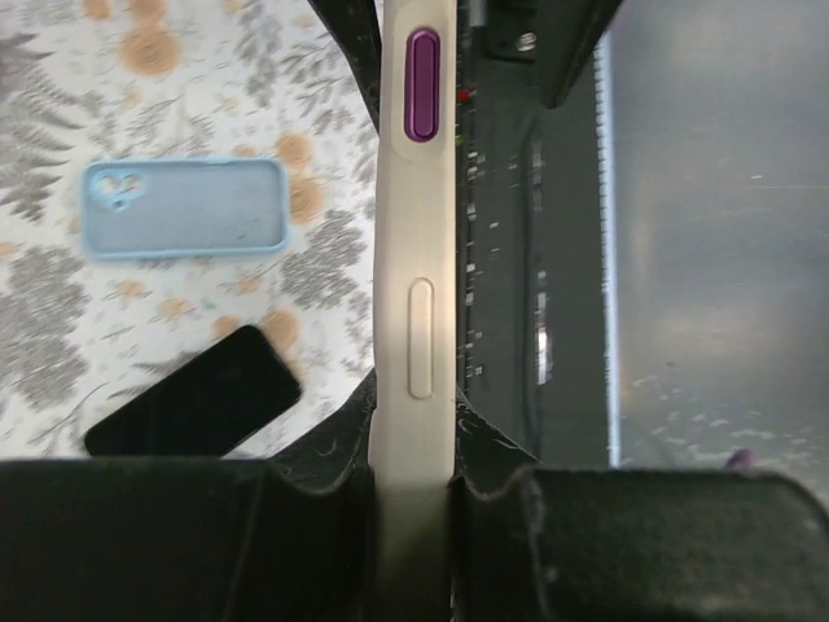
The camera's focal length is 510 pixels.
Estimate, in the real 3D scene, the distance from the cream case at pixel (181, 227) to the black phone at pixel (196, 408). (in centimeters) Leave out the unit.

14

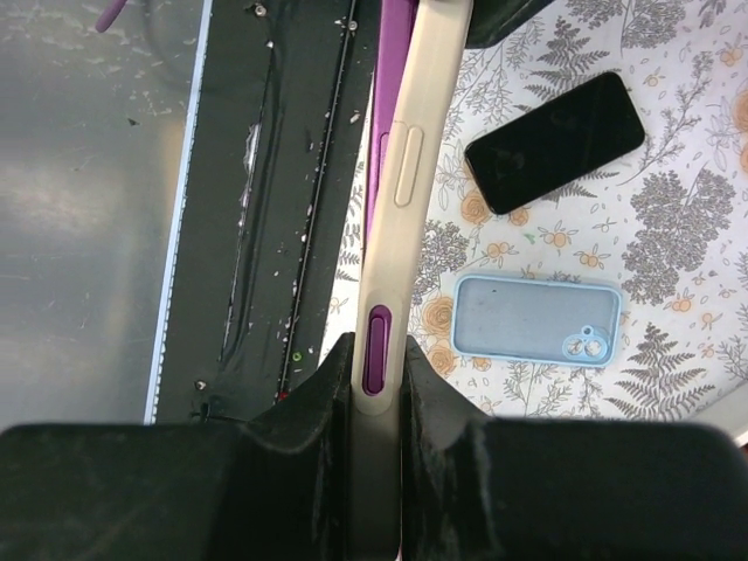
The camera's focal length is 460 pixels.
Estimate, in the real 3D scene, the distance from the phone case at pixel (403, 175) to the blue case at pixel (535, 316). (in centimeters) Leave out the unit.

36

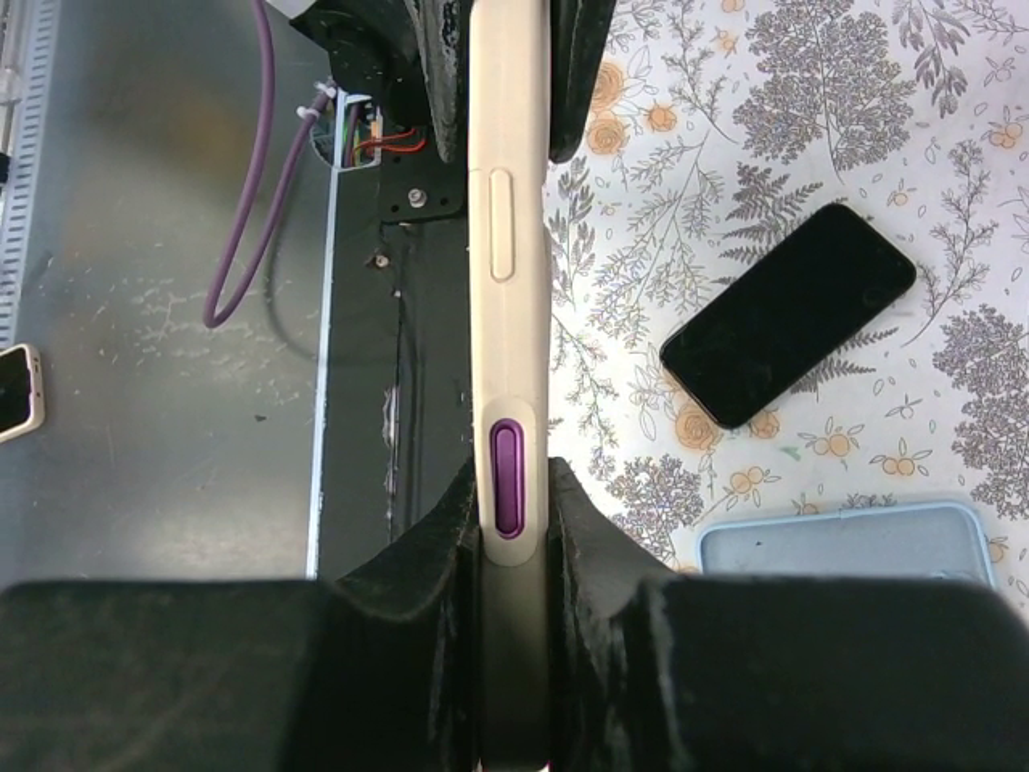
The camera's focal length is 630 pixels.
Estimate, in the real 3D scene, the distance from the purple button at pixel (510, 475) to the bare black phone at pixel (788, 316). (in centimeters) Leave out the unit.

33

